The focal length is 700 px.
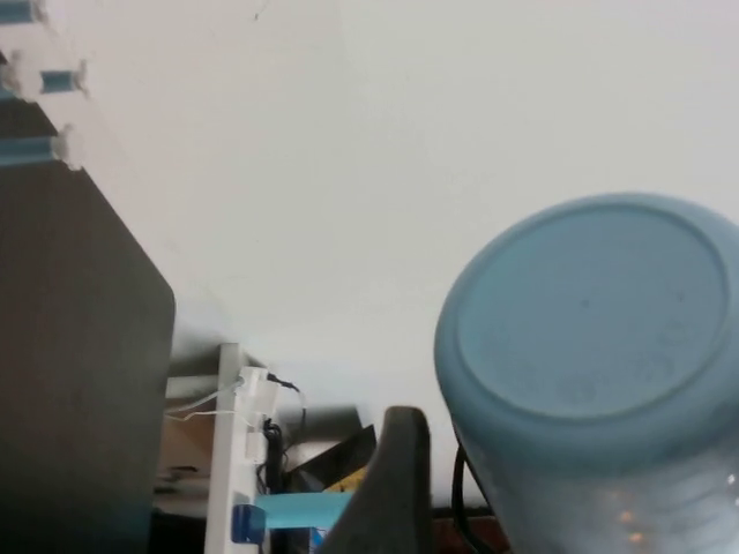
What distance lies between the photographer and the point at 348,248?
2.866 feet

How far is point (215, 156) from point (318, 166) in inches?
4.36

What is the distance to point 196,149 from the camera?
2.470ft

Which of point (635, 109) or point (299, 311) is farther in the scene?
point (299, 311)

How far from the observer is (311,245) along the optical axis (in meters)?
0.871

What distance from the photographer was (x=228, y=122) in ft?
2.365

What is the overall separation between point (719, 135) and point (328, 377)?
0.689 meters

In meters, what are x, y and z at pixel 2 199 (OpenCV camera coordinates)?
(-0.313, -0.072, 0.599)

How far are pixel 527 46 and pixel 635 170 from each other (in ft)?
0.655

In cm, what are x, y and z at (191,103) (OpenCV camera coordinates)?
(-18.1, -18.0, 70.4)

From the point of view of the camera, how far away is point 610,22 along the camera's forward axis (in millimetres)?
599

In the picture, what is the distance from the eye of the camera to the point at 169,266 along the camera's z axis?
90.8 cm

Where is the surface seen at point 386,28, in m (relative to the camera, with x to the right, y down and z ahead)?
(0.012, -0.227, 0.626)

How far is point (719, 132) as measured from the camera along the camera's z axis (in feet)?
2.261

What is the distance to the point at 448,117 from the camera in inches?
27.46

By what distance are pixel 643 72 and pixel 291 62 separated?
0.321 meters

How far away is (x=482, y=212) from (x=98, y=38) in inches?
17.05

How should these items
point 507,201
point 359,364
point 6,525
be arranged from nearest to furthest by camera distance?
point 6,525 < point 507,201 < point 359,364

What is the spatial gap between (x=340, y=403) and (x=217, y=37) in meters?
0.733

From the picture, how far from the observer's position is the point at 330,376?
1.152 m

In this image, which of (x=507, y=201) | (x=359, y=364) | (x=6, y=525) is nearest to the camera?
(x=6, y=525)
